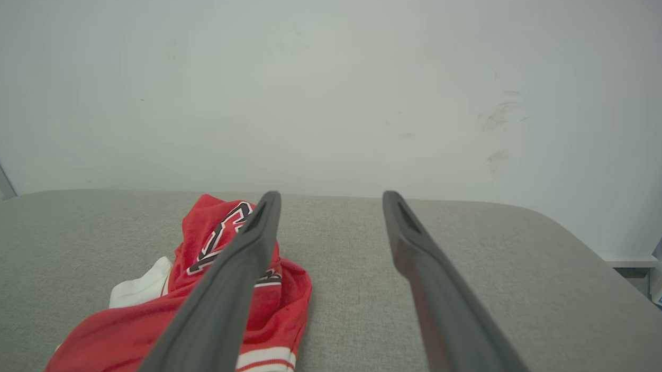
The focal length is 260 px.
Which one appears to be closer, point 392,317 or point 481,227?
point 392,317

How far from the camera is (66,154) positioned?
0.720 meters

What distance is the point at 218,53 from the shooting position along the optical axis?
568 millimetres

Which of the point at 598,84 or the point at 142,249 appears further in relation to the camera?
the point at 598,84

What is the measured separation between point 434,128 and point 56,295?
67.3 centimetres

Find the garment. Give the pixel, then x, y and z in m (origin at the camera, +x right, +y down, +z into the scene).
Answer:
[291, 298], at (-0.037, 0.106, 0.242)

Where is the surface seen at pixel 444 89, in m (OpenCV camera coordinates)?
(0.244, -0.208, 0.552)

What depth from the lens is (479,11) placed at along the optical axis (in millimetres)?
487

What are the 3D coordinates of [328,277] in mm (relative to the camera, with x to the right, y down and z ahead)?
(-3, 100, 284)

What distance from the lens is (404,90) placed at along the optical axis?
56.1 cm

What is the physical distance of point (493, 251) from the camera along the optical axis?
1.075 feet

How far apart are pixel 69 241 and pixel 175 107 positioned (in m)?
0.390

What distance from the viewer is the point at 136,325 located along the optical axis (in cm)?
17.4

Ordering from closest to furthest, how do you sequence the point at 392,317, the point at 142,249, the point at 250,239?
the point at 250,239, the point at 392,317, the point at 142,249

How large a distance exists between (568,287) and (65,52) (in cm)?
107.3

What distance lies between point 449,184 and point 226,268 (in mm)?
653

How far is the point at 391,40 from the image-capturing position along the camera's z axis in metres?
0.525

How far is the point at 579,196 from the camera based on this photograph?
0.618 m
